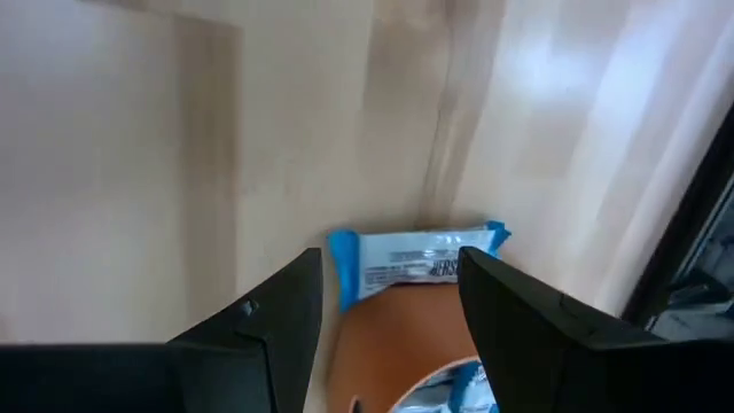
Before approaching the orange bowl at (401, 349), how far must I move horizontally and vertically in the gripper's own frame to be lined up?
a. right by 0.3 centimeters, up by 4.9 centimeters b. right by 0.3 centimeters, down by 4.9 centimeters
b
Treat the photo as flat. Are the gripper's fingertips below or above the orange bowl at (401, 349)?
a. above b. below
a
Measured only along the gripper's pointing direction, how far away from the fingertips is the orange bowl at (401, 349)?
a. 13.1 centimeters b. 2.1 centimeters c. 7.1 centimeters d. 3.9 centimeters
b
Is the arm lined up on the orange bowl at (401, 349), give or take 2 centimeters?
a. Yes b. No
b
